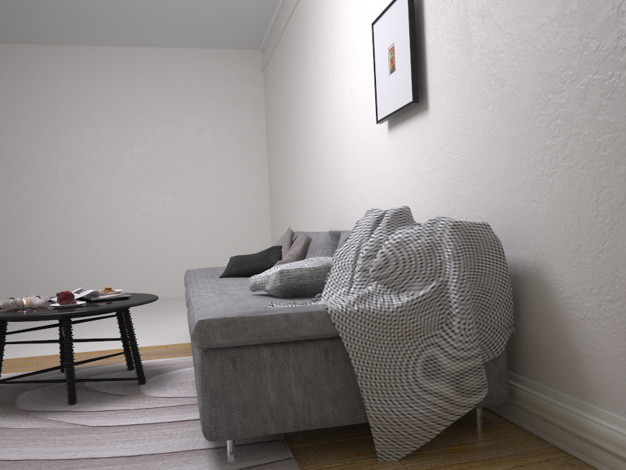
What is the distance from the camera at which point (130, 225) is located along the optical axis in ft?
25.8

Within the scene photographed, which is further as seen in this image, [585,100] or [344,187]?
[344,187]

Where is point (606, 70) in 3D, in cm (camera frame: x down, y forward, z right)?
(-46, 171, 83)

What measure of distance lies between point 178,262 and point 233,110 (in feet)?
6.94

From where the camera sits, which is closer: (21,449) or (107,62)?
(21,449)

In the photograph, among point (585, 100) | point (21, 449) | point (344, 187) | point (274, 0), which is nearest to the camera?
point (585, 100)

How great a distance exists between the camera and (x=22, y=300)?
3131 millimetres

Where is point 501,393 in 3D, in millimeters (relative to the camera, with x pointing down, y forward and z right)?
(559, 2150, 663)

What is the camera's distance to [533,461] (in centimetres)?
190

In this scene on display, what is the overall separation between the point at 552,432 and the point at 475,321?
0.43 meters

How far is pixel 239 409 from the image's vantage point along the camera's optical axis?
196 cm

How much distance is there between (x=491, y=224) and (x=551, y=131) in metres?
0.52

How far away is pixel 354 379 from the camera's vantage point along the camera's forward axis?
80.4 inches

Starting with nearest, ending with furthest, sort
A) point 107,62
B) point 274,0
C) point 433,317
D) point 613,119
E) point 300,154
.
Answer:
point 613,119
point 433,317
point 300,154
point 274,0
point 107,62

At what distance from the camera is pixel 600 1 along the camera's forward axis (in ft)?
5.65

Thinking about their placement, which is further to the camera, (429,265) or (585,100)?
(429,265)

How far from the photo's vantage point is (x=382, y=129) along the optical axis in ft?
11.9

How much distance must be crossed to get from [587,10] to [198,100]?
6778 mm

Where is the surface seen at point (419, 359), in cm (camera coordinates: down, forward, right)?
(41, 201, 35)

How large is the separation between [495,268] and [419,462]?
70 centimetres

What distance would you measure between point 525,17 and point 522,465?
4.84 feet

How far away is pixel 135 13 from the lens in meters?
6.73

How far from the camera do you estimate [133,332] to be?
3173mm
